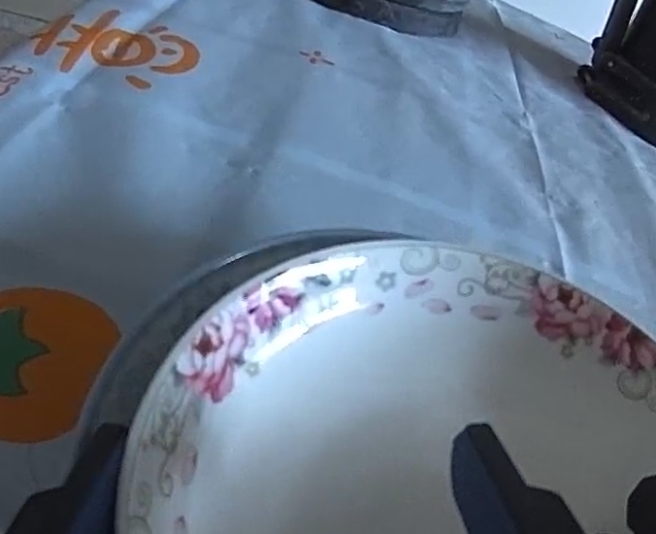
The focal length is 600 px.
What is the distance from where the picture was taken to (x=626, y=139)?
420mm

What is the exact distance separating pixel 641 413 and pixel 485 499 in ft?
0.30

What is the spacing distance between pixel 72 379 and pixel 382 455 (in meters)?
0.09

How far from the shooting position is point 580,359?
17.1cm

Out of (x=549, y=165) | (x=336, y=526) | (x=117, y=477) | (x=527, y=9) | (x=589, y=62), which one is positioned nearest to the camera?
(x=117, y=477)

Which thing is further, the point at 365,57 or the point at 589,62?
the point at 589,62

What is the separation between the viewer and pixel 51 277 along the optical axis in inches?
6.88

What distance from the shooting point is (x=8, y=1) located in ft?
6.06

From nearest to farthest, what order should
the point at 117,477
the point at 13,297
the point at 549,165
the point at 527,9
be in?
the point at 117,477, the point at 13,297, the point at 549,165, the point at 527,9

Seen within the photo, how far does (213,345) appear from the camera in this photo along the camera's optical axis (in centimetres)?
12.9

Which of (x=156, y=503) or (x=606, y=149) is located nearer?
(x=156, y=503)

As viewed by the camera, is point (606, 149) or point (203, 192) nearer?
point (203, 192)

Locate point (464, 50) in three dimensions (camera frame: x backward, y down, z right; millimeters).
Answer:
(-429, -167, 106)

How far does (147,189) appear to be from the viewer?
0.709ft

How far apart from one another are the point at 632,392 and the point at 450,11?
357 mm

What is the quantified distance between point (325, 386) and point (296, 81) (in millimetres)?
204

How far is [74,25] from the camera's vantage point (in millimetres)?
287

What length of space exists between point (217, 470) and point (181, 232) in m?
0.10

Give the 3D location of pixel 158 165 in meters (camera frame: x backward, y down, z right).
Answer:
(-0.228, -0.041, -0.067)

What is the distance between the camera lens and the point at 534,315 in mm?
172

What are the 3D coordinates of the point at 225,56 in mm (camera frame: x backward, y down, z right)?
(-306, -115, -55)

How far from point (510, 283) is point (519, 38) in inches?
16.79

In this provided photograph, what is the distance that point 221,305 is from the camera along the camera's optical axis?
12.9 centimetres
